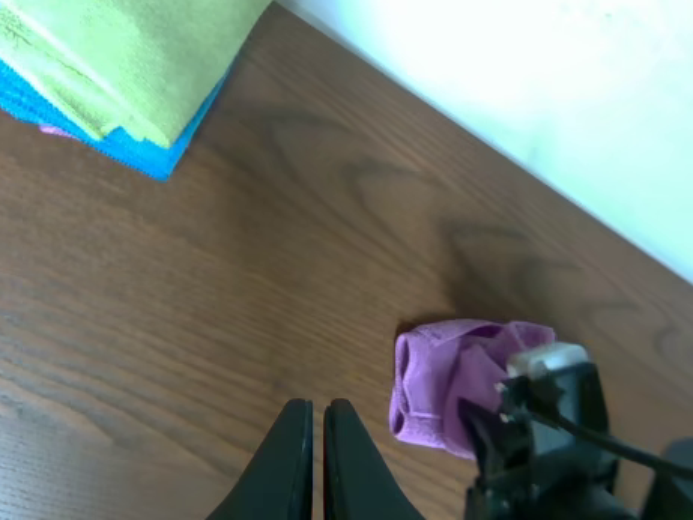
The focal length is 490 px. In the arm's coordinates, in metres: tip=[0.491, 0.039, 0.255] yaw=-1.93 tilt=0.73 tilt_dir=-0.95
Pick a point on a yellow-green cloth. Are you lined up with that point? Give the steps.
Yellow-green cloth: at (122, 45)
Going straight down, the gripper lands at: (137, 345)
Offset right in the image ≈ -0.028 m
Offset up in the image ≈ 0.160 m
Image right, in the arm's axes = (cos(yaw), sin(yaw)) = (cos(-1.93), sin(-1.93)) = (-0.352, -0.936)
Image up, in the arm's axes = (-sin(yaw), cos(yaw)) = (0.936, -0.352)
Move = offset right × image right + offset up × image up = -0.028 × (-0.352, -0.936) + 0.160 × (0.936, -0.352) = (0.160, -0.030) m
Target = tip + move = (0.491, 0.039) + (0.160, -0.030) = (0.651, 0.009) m
Length of the move = √(0.160² + (-0.030)²) = 0.163 m
Lined up (within 0.02 m)? 0.163 ≥ 0.02, so no
